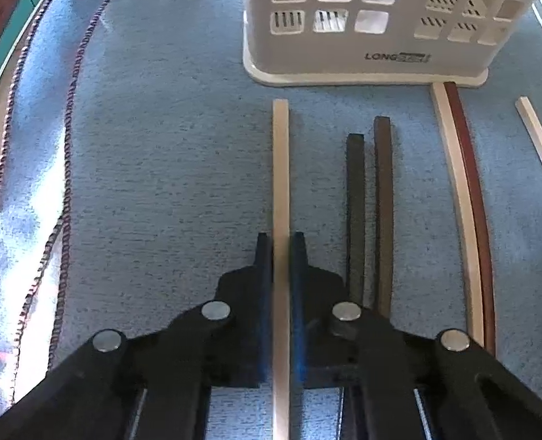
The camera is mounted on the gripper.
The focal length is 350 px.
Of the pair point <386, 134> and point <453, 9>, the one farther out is point <386, 134>.
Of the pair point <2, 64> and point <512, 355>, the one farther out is point <2, 64>.
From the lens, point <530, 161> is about 5.4 inches away.
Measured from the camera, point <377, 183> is 5.2 inches away.
